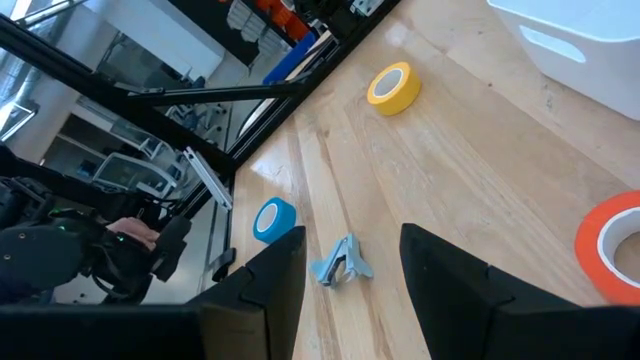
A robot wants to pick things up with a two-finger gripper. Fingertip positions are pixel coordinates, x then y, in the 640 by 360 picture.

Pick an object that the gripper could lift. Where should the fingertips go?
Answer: [[372, 117], [424, 67]]

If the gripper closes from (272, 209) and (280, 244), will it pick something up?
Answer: Yes

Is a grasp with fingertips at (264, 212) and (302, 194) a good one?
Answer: No

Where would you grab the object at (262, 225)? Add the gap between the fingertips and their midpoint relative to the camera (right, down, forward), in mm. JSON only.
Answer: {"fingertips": [[263, 251], [292, 196]], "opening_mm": 83, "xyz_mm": [-58, 57, 439]}

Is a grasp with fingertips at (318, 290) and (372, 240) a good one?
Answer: Yes

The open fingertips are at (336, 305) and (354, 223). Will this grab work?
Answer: Yes

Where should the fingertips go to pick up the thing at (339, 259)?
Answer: [[328, 299], [362, 227]]

